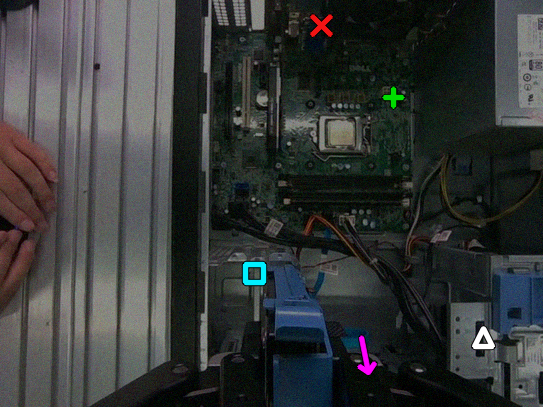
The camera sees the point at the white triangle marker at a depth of 0.267 m.
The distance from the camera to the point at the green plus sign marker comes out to 0.418 m.
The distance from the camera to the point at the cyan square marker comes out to 0.425 m.
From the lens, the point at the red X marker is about 0.381 m away.
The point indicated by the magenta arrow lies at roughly 0.105 m from the camera.
